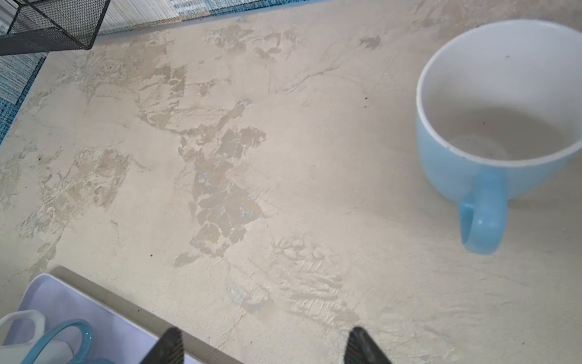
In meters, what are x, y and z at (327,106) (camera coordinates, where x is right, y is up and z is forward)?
(0.038, 0.077, 0.324)

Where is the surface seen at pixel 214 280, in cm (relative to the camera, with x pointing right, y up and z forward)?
(-8.1, -9.5, 29.8)

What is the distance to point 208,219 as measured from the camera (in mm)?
325

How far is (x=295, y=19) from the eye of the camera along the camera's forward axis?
1.269 ft

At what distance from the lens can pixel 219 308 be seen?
285 mm

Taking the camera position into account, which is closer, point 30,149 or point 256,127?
point 256,127

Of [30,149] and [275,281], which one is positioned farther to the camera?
[30,149]

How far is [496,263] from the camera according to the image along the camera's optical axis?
9.00 inches

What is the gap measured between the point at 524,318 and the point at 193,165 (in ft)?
1.101

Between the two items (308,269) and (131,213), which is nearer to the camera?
(308,269)

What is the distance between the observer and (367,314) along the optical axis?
0.243 m

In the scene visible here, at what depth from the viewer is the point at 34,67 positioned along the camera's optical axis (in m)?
0.670

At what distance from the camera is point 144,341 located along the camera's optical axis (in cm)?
29.6

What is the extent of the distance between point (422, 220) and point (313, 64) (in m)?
0.204

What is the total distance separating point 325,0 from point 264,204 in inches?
10.23

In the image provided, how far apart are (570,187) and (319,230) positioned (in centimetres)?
18.7

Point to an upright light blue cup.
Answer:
[514,106]

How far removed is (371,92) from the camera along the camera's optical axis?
12.29 inches
